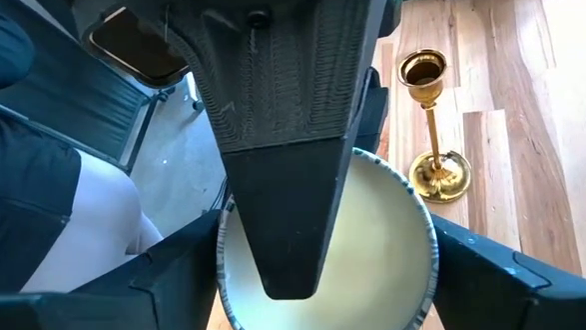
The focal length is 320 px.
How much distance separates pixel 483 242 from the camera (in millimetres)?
80

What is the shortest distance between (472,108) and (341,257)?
1.231 feet

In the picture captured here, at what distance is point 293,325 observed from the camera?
0.09m

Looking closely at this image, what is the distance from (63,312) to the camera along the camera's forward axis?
39 mm

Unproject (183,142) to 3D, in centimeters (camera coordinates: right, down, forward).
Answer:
(-65.3, -13.4, 192.6)

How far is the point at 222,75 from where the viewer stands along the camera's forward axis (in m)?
0.07

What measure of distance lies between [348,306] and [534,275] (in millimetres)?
47

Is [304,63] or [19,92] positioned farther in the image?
[19,92]

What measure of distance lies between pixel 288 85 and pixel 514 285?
0.201 ft

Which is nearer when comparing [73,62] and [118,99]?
[73,62]

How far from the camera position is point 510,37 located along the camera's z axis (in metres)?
0.41

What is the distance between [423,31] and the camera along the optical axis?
1.554ft

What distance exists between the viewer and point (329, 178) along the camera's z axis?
7.4cm

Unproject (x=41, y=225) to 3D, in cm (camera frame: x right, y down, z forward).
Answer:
(-43.1, 10.3, 54.7)

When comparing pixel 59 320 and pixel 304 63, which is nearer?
pixel 59 320

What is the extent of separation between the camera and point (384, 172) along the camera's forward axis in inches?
3.50

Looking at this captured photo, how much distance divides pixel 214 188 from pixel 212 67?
1.64 metres

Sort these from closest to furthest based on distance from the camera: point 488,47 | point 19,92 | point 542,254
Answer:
point 542,254, point 488,47, point 19,92

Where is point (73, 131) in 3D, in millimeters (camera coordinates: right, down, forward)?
(-1300, -198, 1901)

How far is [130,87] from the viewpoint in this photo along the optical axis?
2.21 meters

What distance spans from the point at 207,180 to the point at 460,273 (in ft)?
5.56

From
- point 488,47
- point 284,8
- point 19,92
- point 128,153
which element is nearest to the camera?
point 284,8

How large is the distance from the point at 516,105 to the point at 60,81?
86.49 inches
